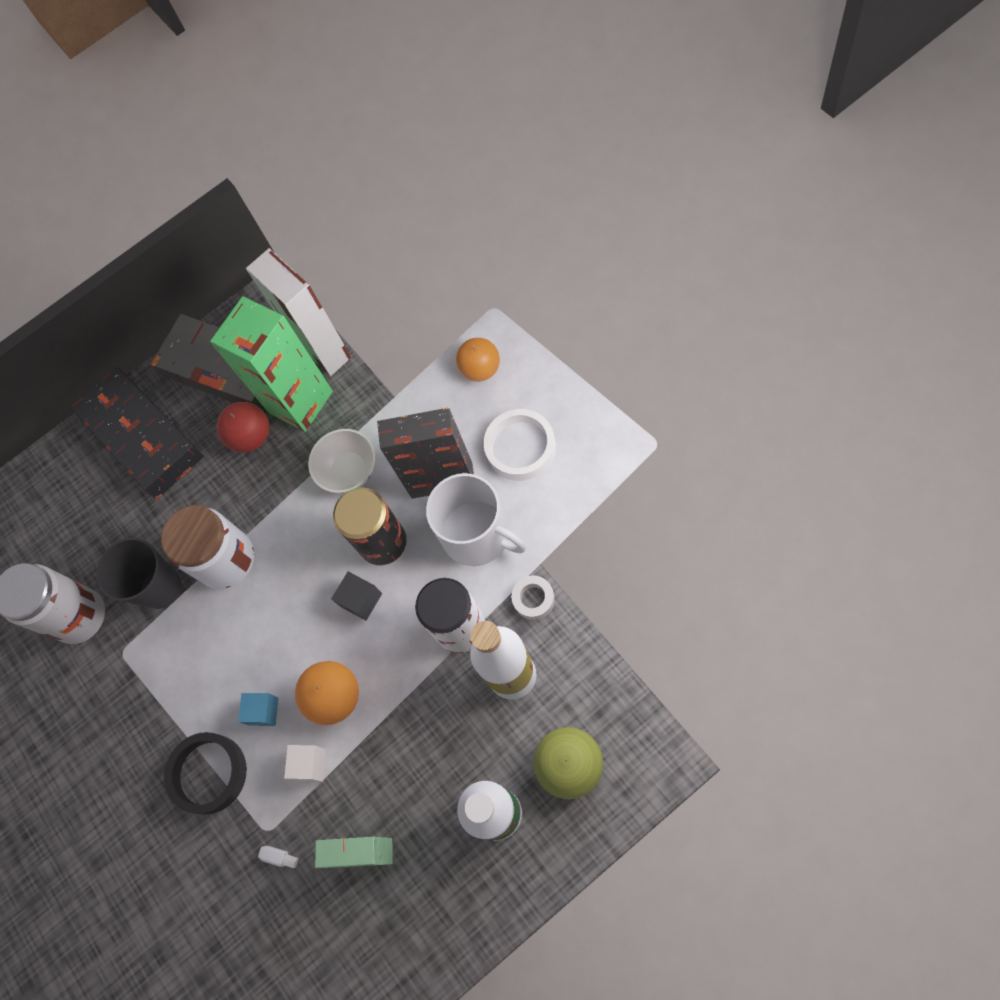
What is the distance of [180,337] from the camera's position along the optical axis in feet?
4.600

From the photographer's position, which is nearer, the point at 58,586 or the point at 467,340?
the point at 58,586

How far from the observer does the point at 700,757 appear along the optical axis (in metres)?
1.145

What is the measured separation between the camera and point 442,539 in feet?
3.879

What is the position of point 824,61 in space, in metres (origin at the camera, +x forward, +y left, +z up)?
(2.603, -0.865, 1.169)

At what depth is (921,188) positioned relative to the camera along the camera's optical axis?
7.979ft

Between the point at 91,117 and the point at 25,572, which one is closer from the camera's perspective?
the point at 25,572

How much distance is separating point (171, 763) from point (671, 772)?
60.8 cm

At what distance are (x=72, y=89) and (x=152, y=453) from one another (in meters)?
2.136

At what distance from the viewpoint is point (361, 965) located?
1.116 m

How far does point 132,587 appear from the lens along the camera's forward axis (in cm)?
129.1

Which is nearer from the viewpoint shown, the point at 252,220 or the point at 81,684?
the point at 81,684

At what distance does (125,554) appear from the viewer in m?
1.262

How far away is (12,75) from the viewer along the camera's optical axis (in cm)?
298.7

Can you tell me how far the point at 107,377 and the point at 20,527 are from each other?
243 millimetres

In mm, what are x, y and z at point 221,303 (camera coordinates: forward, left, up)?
(1519, 433, 306)

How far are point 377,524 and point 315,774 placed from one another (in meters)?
0.308

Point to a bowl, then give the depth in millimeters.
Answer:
[342, 461], 1335 millimeters
